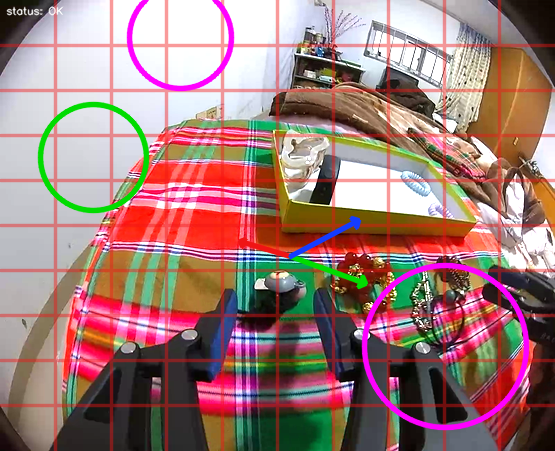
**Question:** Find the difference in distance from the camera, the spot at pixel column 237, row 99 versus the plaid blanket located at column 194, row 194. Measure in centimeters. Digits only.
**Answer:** 98.4

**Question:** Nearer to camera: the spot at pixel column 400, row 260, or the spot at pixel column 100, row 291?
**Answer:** spot at pixel column 100, row 291

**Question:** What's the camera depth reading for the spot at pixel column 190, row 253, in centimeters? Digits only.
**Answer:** 15.3

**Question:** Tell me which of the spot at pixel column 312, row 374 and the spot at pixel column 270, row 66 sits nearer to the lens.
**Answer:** spot at pixel column 312, row 374

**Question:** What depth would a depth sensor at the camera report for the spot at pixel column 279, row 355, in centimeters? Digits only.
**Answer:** 11.7

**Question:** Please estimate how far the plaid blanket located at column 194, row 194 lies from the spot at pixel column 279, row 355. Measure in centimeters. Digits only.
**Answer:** 16.3

